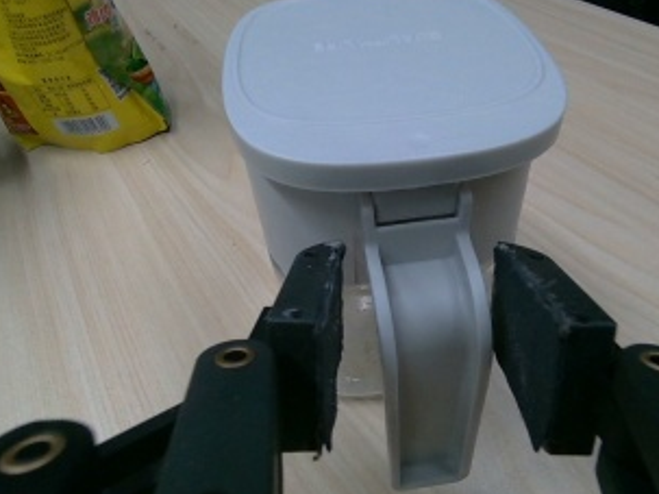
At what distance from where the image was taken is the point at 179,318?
205mm

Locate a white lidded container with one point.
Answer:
(390, 103)

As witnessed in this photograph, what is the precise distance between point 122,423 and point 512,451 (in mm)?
136

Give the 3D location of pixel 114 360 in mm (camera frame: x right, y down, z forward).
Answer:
(-84, 45, 195)

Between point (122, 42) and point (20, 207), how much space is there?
0.355ft

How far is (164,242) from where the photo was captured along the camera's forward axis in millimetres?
238

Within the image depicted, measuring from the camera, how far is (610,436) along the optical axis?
6.5 centimetres

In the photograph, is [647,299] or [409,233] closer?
[409,233]

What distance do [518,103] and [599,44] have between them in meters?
0.34

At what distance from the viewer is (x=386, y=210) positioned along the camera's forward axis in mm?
93

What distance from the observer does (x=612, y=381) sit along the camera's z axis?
6.4 cm

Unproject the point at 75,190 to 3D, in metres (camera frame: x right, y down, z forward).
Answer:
(-0.140, -0.032, 0.275)

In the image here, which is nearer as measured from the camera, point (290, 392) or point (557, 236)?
point (290, 392)

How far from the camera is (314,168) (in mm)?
83

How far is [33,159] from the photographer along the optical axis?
0.980 ft

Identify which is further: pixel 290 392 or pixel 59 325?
pixel 59 325

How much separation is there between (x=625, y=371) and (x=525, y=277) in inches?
0.85

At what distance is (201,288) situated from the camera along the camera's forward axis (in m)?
0.21
